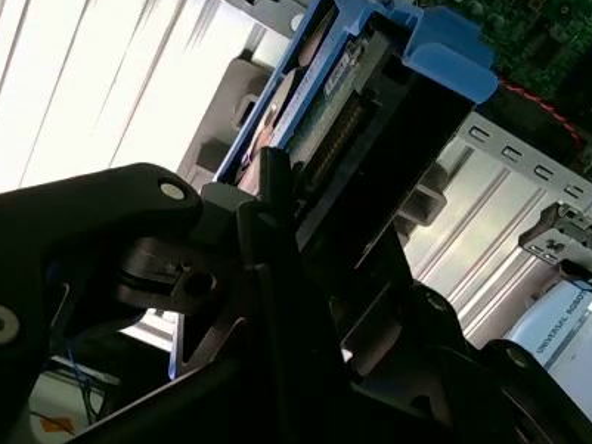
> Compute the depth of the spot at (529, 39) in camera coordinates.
43.8 centimetres
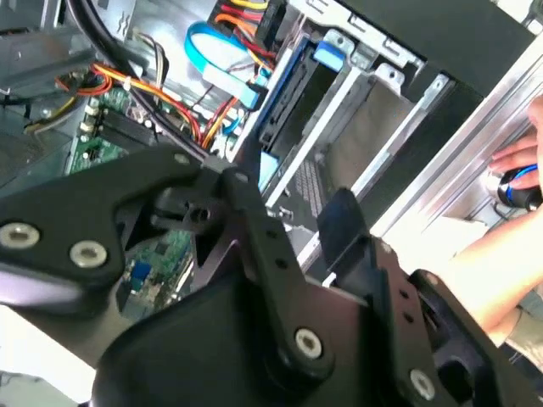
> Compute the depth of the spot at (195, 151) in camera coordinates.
29.8 centimetres
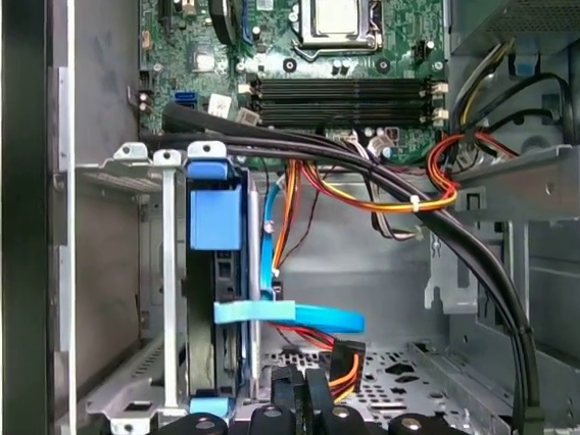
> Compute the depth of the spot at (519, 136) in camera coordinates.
33.9 centimetres
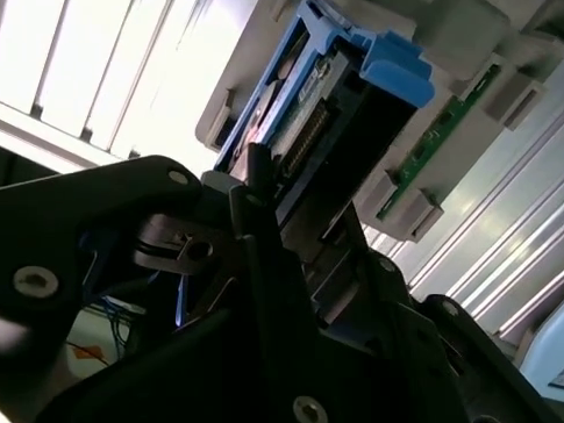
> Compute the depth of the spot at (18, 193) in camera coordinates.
8.3 centimetres
